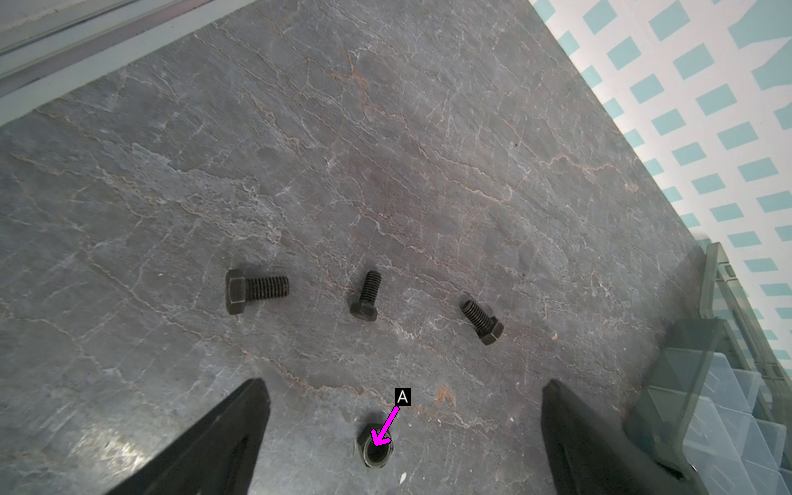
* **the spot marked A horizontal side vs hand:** Left
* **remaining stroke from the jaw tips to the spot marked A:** 1.9 inches
